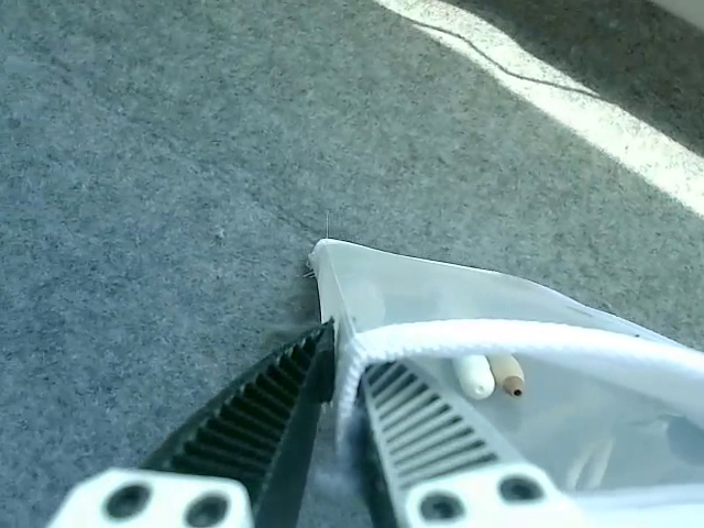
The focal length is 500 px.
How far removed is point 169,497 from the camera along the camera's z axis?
0.07m

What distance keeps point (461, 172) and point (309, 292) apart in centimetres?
13.1

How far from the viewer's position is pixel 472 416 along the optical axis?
9.4cm

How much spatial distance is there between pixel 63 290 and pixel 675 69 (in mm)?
448

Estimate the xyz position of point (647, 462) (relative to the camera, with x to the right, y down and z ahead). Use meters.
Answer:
(0.159, 0.107, 0.267)

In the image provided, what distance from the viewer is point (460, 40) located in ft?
1.19

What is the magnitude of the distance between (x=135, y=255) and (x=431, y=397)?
253mm

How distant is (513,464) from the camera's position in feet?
0.26

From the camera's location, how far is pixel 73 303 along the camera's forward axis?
294 mm

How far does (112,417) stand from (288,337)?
106mm

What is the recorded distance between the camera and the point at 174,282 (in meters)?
0.30

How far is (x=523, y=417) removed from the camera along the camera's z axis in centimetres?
27.5

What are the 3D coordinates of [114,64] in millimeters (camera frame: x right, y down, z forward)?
(-160, -135, 336)

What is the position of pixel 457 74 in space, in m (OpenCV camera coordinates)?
(0.075, -0.135, 0.354)

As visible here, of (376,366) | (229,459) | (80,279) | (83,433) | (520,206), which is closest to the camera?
(229,459)

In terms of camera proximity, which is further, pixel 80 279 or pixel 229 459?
pixel 80 279

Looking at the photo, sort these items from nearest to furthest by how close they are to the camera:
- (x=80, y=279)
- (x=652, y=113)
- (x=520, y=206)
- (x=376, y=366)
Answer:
1. (x=376, y=366)
2. (x=80, y=279)
3. (x=520, y=206)
4. (x=652, y=113)

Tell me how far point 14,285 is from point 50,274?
20mm

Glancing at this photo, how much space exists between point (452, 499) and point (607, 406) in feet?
0.80

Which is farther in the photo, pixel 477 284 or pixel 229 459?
pixel 477 284

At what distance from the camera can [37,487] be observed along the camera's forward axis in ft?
0.88

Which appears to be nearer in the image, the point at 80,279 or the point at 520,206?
the point at 80,279

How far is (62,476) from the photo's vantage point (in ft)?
0.89
